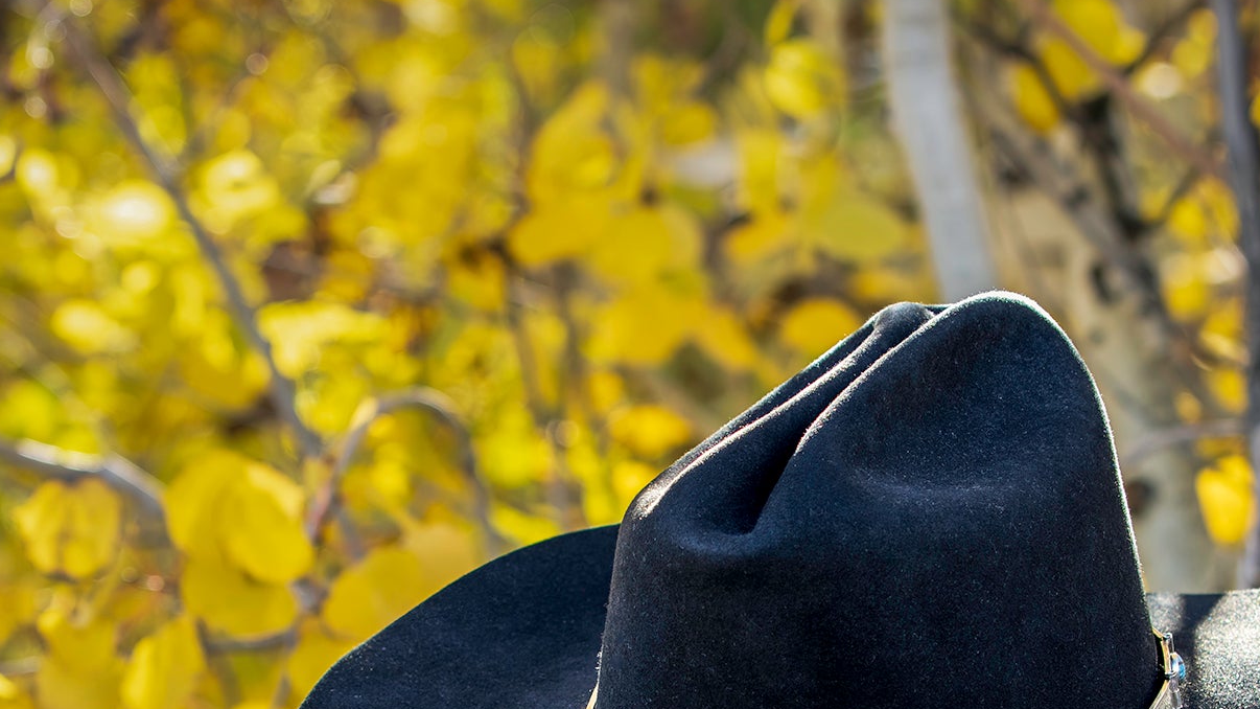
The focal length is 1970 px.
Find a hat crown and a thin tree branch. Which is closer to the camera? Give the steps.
Hat crown: at (881, 585), depth ≈ 58.1 cm
Thin tree branch: at (187, 218), depth ≈ 101.5 cm
Depths: 58.1 < 101.5
Closer to the camera: hat crown
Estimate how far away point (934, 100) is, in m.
0.968
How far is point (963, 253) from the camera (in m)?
0.983
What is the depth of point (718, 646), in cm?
59.6
